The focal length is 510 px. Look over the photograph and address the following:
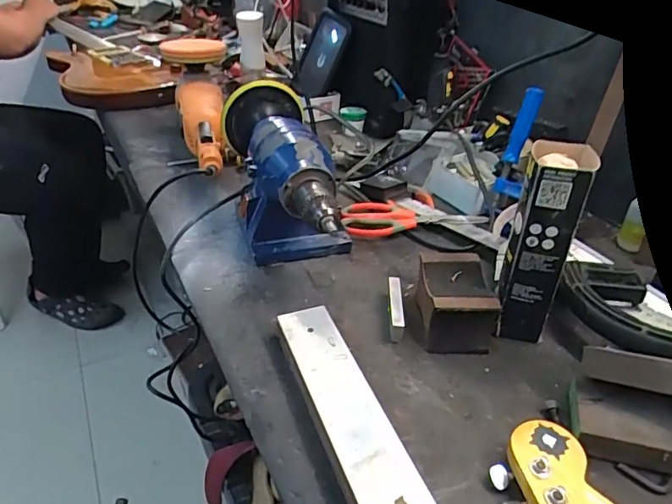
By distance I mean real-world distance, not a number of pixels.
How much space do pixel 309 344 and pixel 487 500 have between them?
19.6 centimetres

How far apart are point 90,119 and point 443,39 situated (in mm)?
1413

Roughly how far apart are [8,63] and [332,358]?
152.0 cm

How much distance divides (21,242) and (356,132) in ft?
4.496

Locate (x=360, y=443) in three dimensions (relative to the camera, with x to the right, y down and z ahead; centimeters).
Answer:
(1.9, 14.7, 39.2)

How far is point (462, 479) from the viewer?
398 millimetres

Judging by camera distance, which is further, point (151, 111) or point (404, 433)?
point (151, 111)

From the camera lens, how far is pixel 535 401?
468 millimetres

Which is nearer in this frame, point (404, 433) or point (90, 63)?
point (404, 433)

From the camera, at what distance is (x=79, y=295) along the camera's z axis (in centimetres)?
162.4

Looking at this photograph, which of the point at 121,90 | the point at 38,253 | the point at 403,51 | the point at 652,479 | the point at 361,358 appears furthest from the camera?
the point at 38,253

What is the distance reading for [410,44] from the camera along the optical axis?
0.998 m

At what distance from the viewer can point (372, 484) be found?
36.5cm

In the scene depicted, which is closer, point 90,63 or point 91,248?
point 90,63

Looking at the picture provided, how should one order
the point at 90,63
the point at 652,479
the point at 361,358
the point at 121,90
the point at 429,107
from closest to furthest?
the point at 652,479
the point at 361,358
the point at 429,107
the point at 121,90
the point at 90,63

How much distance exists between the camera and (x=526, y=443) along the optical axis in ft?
1.314

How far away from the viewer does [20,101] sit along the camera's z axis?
1.661 m

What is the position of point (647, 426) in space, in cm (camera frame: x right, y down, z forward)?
(24.8, 13.9, 40.9)

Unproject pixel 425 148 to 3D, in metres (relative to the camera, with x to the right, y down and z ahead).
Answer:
(0.143, -0.166, 0.821)

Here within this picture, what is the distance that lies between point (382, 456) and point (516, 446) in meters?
0.107

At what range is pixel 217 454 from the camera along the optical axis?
0.813 meters

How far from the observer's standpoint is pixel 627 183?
2.346ft

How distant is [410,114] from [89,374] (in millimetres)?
1223
